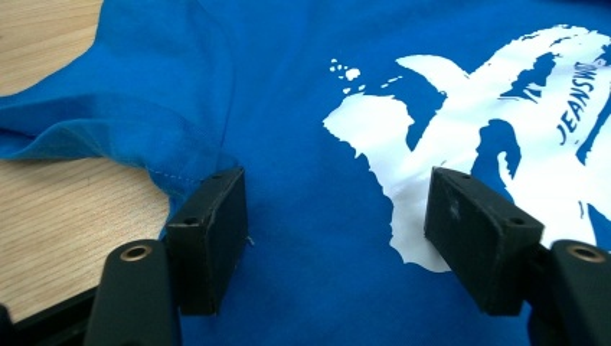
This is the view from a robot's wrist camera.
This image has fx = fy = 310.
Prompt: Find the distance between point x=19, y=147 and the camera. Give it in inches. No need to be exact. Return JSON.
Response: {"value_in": 5}

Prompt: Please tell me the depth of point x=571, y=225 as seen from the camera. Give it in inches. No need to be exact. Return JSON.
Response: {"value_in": 4}

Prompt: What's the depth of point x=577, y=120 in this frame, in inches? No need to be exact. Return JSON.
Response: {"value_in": 5}

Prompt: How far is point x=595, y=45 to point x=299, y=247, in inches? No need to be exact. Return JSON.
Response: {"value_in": 7}

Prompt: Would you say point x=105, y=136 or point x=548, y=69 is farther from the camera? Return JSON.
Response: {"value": "point x=548, y=69"}

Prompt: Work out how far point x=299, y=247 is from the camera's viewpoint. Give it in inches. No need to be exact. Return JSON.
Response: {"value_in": 4}

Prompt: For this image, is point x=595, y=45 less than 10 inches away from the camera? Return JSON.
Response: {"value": true}

